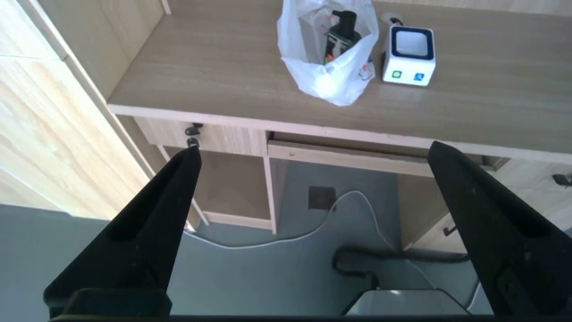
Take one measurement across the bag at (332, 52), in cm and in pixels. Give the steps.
True size ≈ 15.2 cm
Endpoints: (281, 52), (370, 52)
Apparent size = 370 − 281 = 89 px
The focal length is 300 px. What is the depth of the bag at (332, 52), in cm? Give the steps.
Distance = focal length × true size ÷ apparent size = 300 × 15.2 ÷ 89 = 51.2 cm
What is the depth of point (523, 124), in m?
0.539
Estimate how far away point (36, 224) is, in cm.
115.5
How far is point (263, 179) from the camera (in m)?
1.120
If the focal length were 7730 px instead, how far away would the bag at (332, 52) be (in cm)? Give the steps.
Distance = focal length × true size ÷ apparent size = 7730 × 15.2 ÷ 89 = 1320.2 cm
